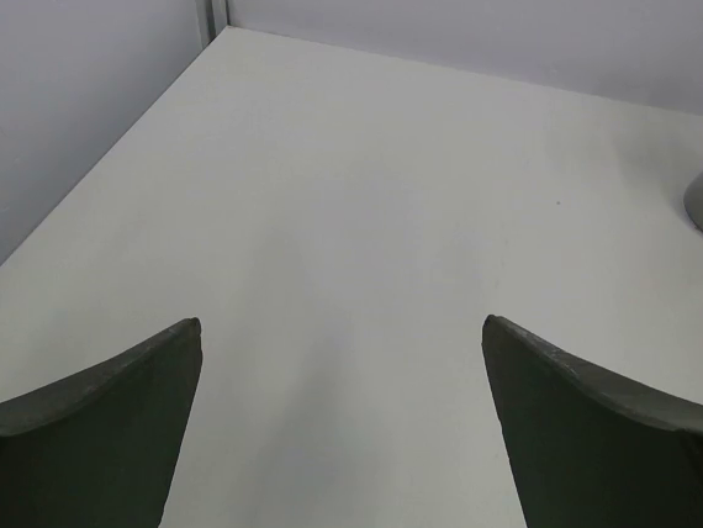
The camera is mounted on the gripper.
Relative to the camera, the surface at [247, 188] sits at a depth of 0.351 m.
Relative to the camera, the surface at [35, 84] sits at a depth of 0.333 m.
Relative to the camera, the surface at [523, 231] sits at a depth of 0.346 m.
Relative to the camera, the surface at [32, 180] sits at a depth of 0.347 m.
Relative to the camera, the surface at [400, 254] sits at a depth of 0.321 m.
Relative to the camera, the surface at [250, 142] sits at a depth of 0.388 m.
